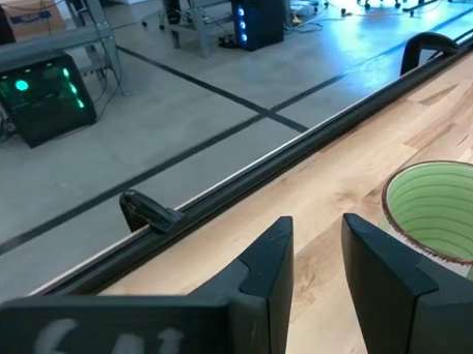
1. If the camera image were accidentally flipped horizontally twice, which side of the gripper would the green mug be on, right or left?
right
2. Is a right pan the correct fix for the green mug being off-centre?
yes
